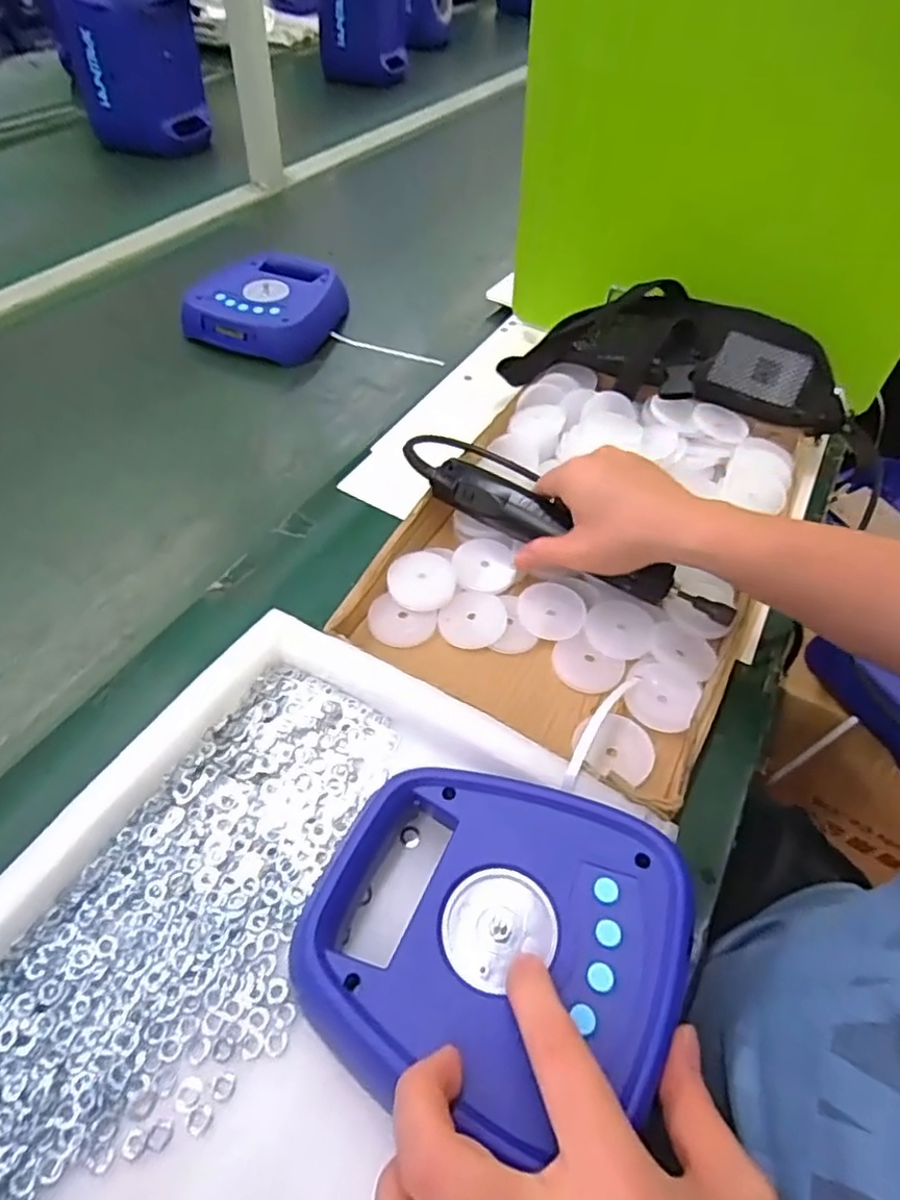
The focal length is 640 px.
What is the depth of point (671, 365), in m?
0.569
